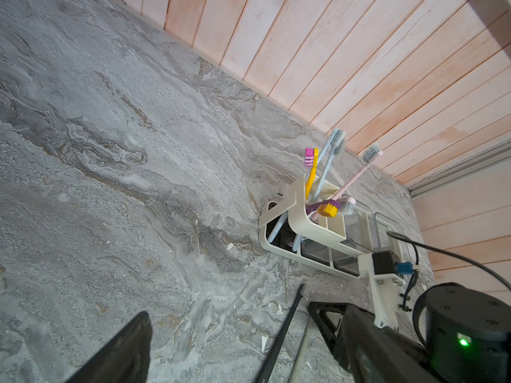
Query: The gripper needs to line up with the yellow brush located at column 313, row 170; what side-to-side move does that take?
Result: Right 8.2 cm.
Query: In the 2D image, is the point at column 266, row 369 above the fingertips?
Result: No.
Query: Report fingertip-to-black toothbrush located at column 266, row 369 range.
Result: 24.8 cm.
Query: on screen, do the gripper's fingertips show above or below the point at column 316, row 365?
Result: Above.
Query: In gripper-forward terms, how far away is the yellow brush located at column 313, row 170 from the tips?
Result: 18.8 cm.
